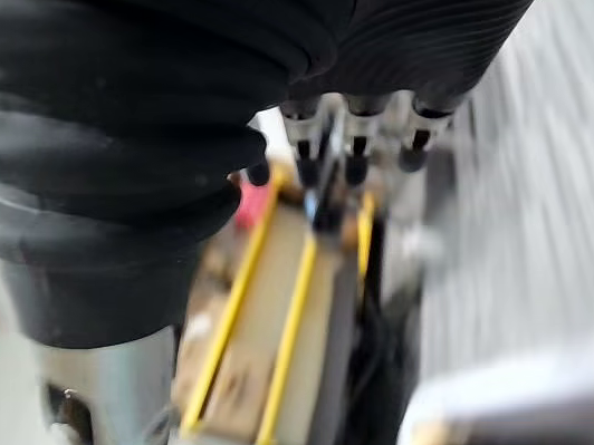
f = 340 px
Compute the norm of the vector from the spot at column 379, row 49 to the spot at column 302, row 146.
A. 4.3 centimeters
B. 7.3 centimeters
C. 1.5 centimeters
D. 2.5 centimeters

B. 7.3 centimeters

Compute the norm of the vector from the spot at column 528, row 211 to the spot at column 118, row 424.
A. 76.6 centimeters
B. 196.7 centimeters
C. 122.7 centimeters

C. 122.7 centimeters

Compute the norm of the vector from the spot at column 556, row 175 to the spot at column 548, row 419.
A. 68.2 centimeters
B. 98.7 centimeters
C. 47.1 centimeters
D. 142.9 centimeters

B. 98.7 centimeters

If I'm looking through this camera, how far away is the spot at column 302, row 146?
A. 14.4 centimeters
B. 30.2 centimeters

A. 14.4 centimeters

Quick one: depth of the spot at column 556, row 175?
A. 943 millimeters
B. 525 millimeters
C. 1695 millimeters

A. 943 millimeters

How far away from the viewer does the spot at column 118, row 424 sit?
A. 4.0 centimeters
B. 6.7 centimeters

B. 6.7 centimeters

